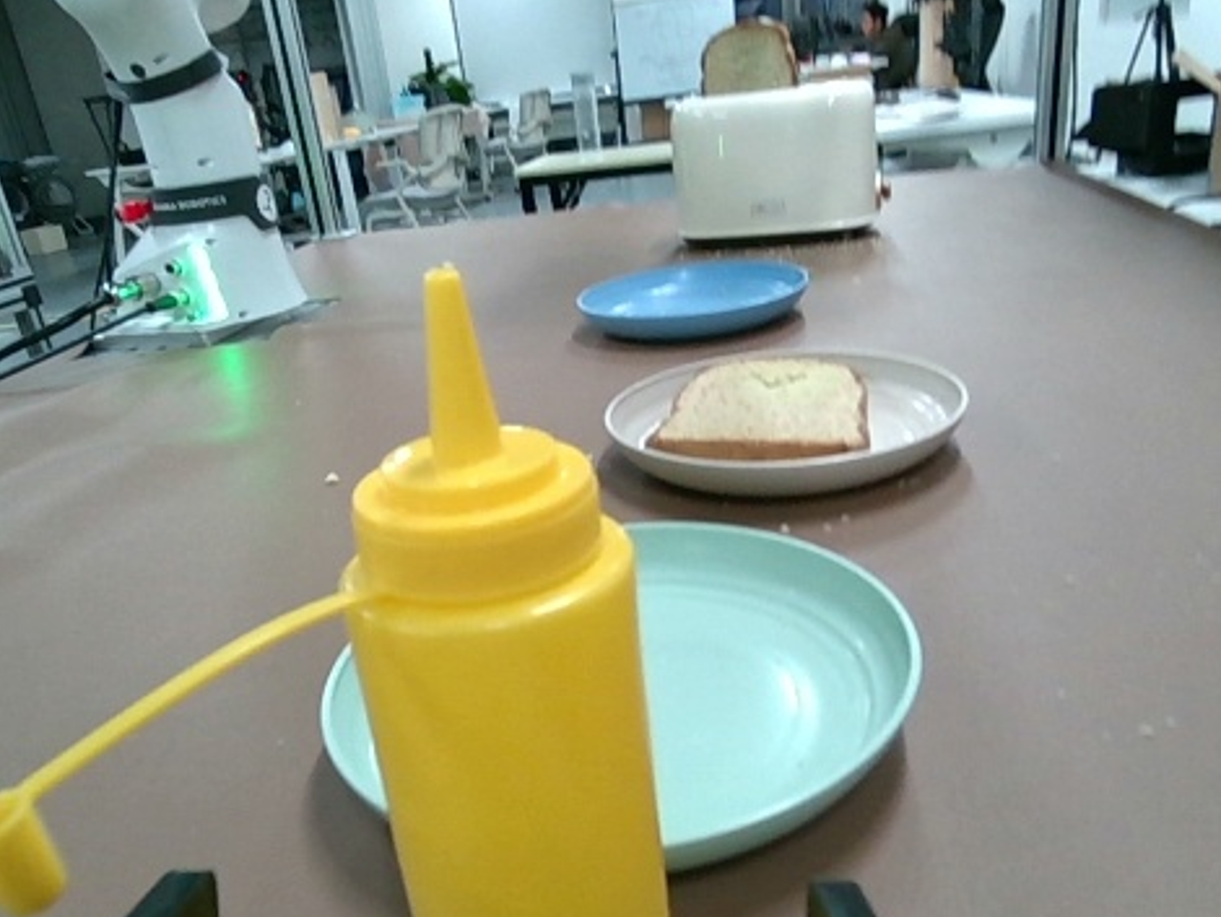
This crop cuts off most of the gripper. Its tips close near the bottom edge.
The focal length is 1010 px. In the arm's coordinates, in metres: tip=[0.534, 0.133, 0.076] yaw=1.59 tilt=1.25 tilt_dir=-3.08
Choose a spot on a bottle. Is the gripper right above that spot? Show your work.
Bottle: at (492, 619)
Going straight down, the gripper lands at: (521, 899)
Offset right in the image ≈ 0.005 m, after correcting for the viewing angle (in raw pixels, the point is left of the landing spot)
Offset up in the image ≈ -0.002 m
Image right, in the arm's axes = (cos(yaw), sin(yaw)) = (cos(1.59), sin(1.59)) = (-0.019, 1.000)
Image up, in the arm's axes = (-sin(yaw), cos(yaw)) = (-1.000, -0.019)
Move = offset right × image right + offset up × image up = 0.005 × (-0.019, 1.000) + (-0.002) × (-1.000, -0.019) = (0.002, 0.005) m
Target = tip + move = (0.534, 0.133) + (0.002, 0.005) = (0.536, 0.138) m
Length of the move = √(0.002² + 0.005²) = 0.005 m
Lined up (within 0.02 m)? 0.005 < 0.02, so yes
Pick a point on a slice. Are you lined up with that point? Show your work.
Slice: at (765, 406)
Going straight down, the gripper lands at: (521, 899)
Offset right in the image ≈ 0.109 m
Offset up in the image ≈ 0.420 m
Image right, in the arm's axes = (cos(yaw), sin(yaw)) = (cos(1.59), sin(1.59)) = (-0.019, 1.000)
Image up, in the arm's axes = (-sin(yaw), cos(yaw)) = (-1.000, -0.019)
Move = offset right × image right + offset up × image up = 0.109 × (-0.019, 1.000) + 0.420 × (-1.000, -0.019) = (-0.422, 0.101) m
Target = tip + move = (0.534, 0.133) + (-0.422, 0.101) = (0.112, 0.234) m
Length of the move = √((-0.422)² + 0.101²) = 0.434 m
Lined up (within 0.02 m)? 0.434 ≥ 0.02, so no
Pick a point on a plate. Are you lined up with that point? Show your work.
Plate: at (780, 653)
Going straight down, the gripper lands at: (521, 899)
Offset right in the image ≈ 0.074 m
Offset up in the image ≈ 0.186 m
Image right, in the arm's axes = (cos(yaw), sin(yaw)) = (cos(1.59), sin(1.59)) = (-0.019, 1.000)
Image up, in the arm's axes = (-sin(yaw), cos(yaw)) = (-1.000, -0.019)
Move = offset right × image right + offset up × image up = 0.074 × (-0.019, 1.000) + 0.186 × (-1.000, -0.019) = (-0.187, 0.070) m
Target = tip + move = (0.534, 0.133) + (-0.187, 0.070) = (0.347, 0.203) m
Length of the move = √((-0.187)² + 0.070²) = 0.200 m
Lined up (within 0.02 m)? 0.200 ≥ 0.02, so no
